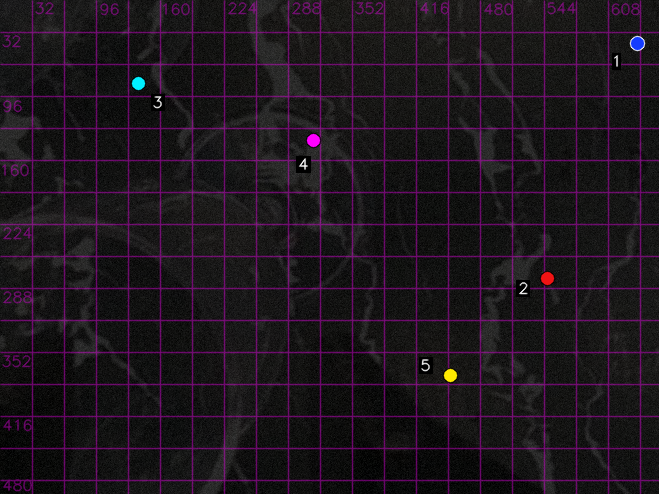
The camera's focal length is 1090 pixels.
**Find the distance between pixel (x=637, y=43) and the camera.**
about 34.3cm

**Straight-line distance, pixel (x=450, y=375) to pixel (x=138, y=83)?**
about 14.3cm

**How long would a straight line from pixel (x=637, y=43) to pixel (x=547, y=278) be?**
about 7.9cm

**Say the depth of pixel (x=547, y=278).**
about 35.8cm

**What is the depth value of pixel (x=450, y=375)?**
about 36.6cm

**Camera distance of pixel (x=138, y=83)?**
about 35.8cm

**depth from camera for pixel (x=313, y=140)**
about 35.7cm

